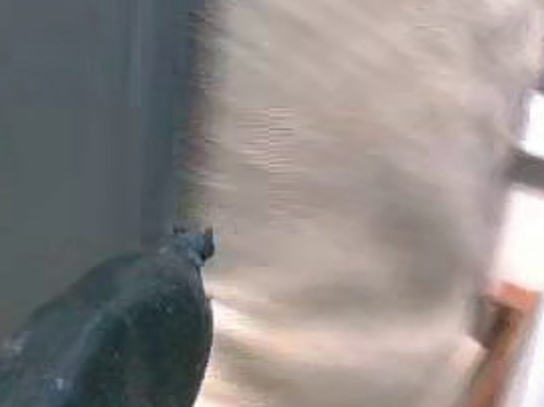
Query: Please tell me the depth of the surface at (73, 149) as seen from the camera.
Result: 24.0 cm
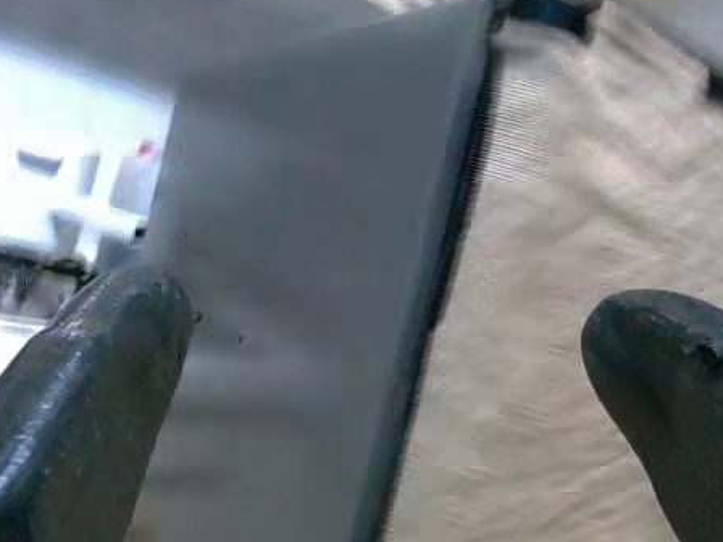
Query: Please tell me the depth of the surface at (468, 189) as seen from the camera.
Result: 25.8 cm
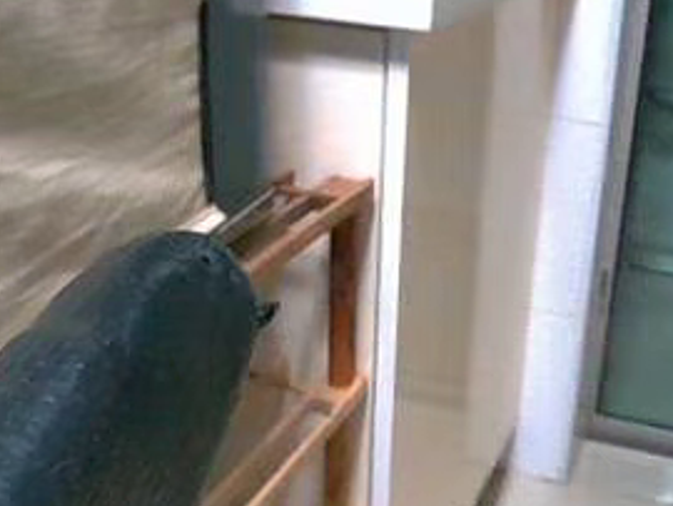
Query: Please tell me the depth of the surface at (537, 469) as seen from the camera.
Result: 136.6 cm
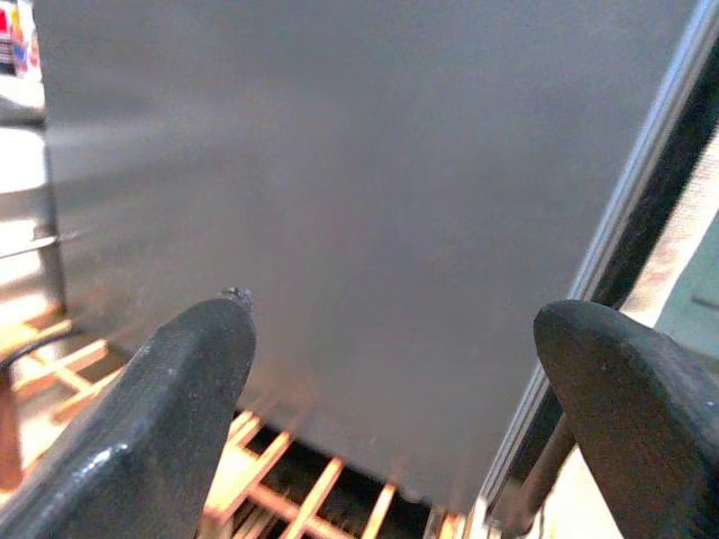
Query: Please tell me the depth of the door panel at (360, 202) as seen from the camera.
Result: 26.5 cm
